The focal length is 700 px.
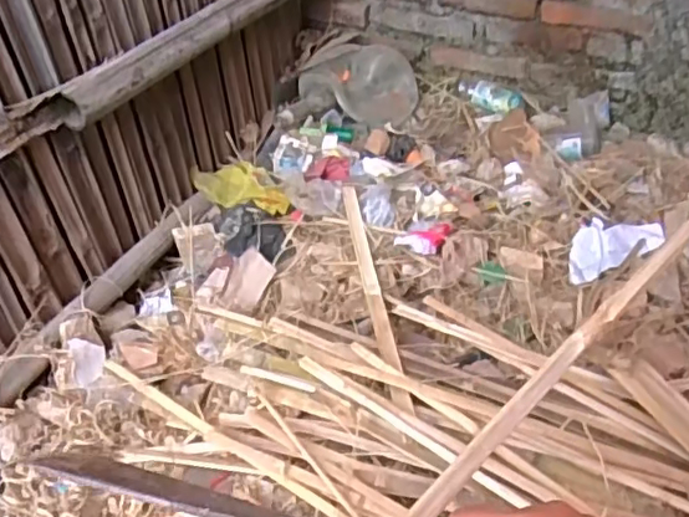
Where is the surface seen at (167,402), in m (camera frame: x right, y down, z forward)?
(-0.238, 0.193, 0.941)

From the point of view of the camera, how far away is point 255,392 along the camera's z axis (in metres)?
0.897

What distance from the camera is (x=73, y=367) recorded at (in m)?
0.975

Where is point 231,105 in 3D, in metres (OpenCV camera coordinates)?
(-0.220, -0.301, 1.371)

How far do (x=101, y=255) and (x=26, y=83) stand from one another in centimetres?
29.2

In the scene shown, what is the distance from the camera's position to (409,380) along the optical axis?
0.908 meters

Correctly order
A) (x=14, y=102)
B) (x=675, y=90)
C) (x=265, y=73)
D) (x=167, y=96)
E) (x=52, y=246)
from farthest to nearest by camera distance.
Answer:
(x=265, y=73), (x=675, y=90), (x=167, y=96), (x=52, y=246), (x=14, y=102)

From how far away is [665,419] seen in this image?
0.829 metres

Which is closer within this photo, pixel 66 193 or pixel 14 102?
pixel 14 102

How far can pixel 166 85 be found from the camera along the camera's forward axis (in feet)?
3.906

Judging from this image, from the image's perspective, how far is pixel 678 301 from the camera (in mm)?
1043

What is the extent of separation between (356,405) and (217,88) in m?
0.715

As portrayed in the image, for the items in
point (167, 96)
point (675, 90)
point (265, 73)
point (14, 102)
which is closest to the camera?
point (14, 102)

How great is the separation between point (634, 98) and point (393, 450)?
907 millimetres

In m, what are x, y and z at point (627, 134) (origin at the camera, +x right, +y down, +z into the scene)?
(0.561, -0.245, 1.389)

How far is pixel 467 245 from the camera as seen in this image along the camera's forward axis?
1121 mm

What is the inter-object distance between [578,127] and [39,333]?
1059 mm

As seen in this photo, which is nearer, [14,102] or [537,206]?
[14,102]

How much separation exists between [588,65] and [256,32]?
66.2 centimetres

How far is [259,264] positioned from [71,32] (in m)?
0.438

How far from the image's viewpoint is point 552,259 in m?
1.136

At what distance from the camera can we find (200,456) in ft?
2.930

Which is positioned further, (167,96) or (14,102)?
(167,96)
